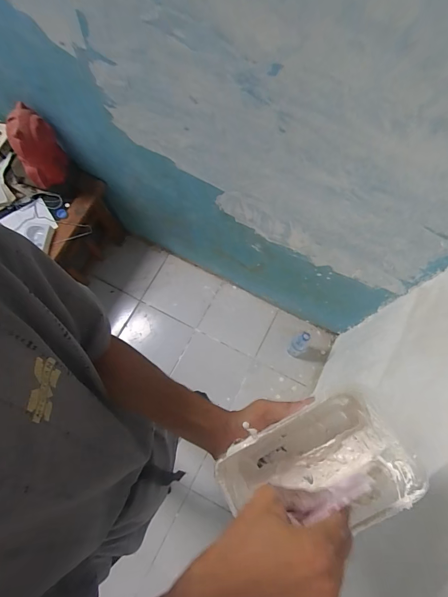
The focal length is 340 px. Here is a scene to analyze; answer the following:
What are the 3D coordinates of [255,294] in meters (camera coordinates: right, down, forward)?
(0.143, -0.016, 1.514)

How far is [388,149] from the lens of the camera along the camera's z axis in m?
0.599

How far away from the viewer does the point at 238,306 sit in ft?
4.947

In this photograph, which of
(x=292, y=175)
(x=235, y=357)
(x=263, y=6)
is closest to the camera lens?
(x=263, y=6)

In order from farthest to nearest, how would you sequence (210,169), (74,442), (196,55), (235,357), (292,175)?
(235,357)
(210,169)
(292,175)
(196,55)
(74,442)

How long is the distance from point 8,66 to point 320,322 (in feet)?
4.226

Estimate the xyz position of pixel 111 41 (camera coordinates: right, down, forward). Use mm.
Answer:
(-213, -487, 666)

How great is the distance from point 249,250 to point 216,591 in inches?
39.58

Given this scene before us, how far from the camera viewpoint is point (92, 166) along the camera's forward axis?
1.113 m

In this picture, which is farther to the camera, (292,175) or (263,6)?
(292,175)

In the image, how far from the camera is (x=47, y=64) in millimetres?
813

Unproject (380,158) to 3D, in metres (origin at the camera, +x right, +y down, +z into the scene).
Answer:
(0.284, -0.254, 0.625)

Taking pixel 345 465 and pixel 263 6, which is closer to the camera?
pixel 345 465

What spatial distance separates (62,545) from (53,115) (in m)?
1.058

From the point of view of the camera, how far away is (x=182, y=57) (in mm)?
623

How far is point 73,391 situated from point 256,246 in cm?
86.6

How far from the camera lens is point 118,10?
613 mm

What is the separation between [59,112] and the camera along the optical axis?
95.5 cm

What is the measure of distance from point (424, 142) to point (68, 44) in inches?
28.07

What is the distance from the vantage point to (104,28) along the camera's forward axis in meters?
0.647

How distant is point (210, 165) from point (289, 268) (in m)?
0.434

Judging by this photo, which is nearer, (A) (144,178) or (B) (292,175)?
(B) (292,175)

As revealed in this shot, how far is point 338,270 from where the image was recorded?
1.014m
